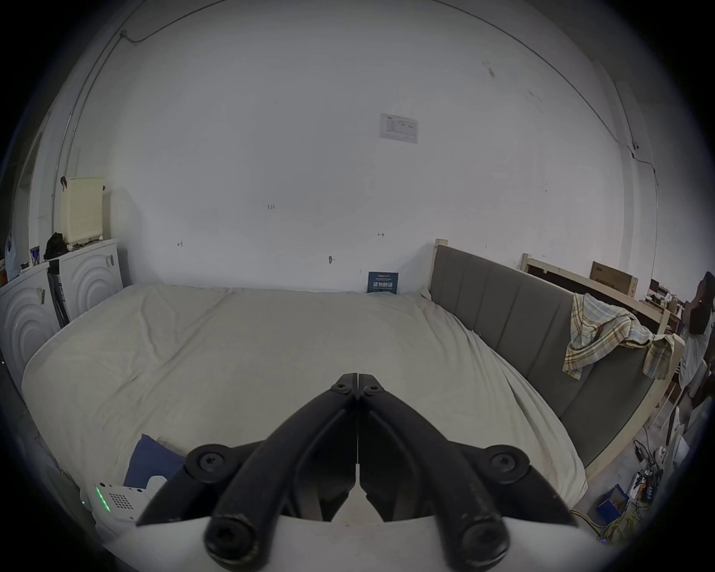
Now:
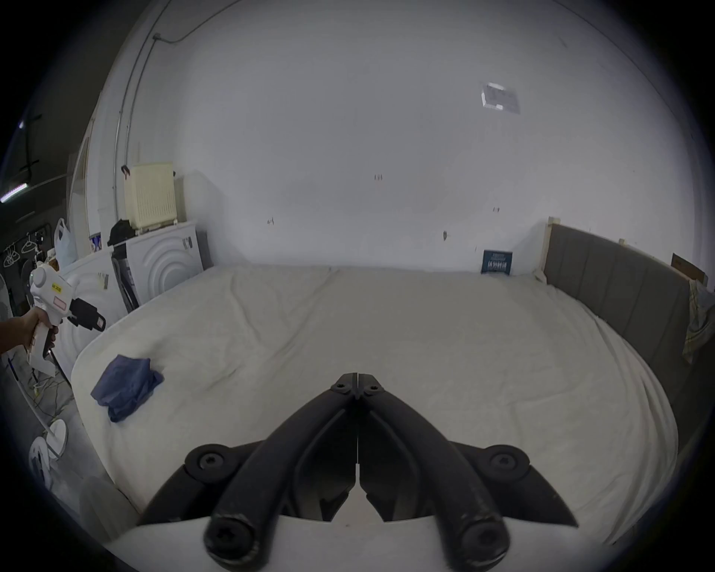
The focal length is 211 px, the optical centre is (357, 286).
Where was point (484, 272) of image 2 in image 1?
[370, 291]
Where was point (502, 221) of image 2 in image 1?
[387, 245]
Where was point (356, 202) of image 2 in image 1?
[251, 229]
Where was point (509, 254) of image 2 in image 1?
[395, 274]
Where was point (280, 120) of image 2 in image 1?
[195, 146]
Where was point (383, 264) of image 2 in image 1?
[275, 286]
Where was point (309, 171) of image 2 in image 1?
[213, 198]
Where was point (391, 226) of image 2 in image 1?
[281, 251]
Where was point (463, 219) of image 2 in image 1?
[348, 244]
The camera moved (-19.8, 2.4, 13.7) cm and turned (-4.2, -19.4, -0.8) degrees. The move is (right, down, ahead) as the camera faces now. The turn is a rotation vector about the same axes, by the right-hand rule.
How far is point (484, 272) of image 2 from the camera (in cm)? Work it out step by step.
Same point in image 1: (370, 291)
Lens distortion: too large to triangulate
Depth by eye ≈ 101.2 cm
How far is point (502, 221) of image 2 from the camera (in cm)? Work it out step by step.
Same point in image 1: (387, 245)
Lens distortion: too large to triangulate
Depth by eye ≈ 89.7 cm
